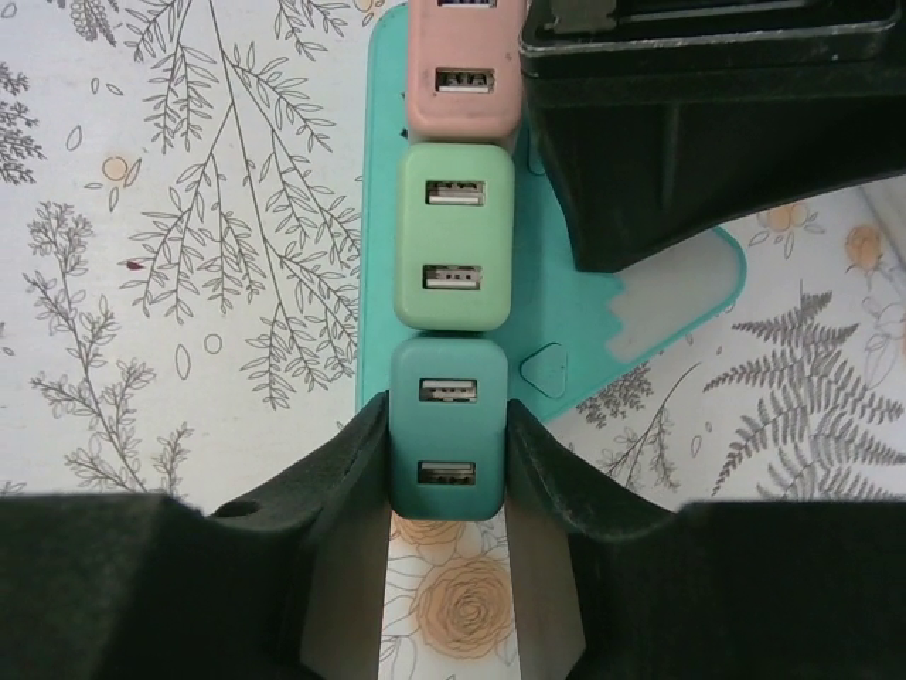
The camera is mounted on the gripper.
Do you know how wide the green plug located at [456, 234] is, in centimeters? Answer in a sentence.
Side to side, the width of the green plug located at [456, 234] is about 2.6 centimeters.
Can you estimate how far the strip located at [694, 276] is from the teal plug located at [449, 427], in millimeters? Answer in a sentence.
distance from the teal plug located at [449, 427] to the strip located at [694, 276] is roughly 89 millimeters
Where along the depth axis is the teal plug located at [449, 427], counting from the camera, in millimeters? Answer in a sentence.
Along the camera's viewing axis, the teal plug located at [449, 427] is 127 millimeters out.
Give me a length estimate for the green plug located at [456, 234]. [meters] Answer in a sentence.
Measured end to end, the green plug located at [456, 234] is approximately 0.041 meters.
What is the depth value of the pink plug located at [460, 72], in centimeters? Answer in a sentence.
The pink plug located at [460, 72] sits 12.1 centimeters from the camera.
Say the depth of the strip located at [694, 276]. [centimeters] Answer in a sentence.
Along the camera's viewing axis, the strip located at [694, 276] is 16.3 centimeters out.
